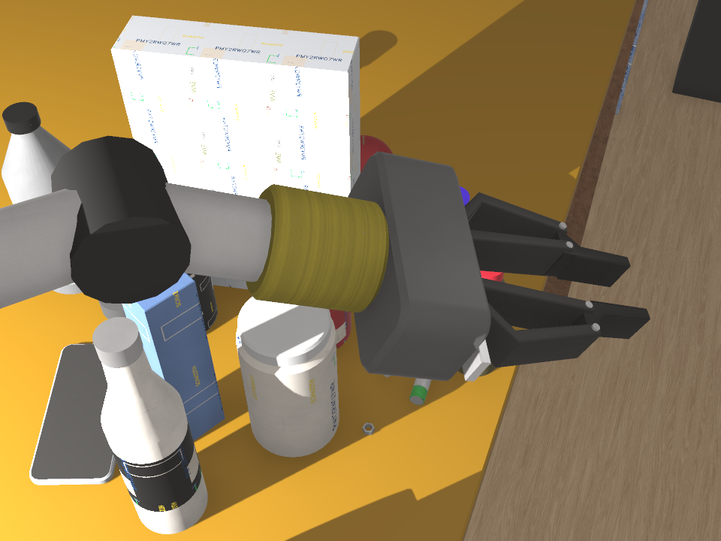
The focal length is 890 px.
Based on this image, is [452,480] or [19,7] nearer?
[452,480]

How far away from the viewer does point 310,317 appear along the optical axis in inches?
27.54

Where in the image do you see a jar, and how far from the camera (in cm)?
(289, 375), 68.8 cm

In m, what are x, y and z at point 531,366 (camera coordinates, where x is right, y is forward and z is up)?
(0.383, 1.985, -0.214)

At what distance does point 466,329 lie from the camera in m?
0.437

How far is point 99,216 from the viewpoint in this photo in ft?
1.289

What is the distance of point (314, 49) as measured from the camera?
0.715 m

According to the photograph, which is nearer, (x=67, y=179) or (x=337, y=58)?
(x=67, y=179)

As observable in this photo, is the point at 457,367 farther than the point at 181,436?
No

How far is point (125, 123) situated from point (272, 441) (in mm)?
517

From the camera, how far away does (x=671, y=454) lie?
6.016 feet

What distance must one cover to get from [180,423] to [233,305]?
0.859ft

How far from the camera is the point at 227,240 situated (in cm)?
42.7

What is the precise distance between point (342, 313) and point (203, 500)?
20.9cm

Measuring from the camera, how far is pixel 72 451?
2.563 feet

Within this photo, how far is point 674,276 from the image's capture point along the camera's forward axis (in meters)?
2.163

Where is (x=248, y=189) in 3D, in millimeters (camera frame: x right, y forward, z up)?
(-102, 809, 74)

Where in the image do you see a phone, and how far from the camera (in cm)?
(74, 424), 80.0 cm

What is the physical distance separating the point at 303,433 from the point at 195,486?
0.326ft
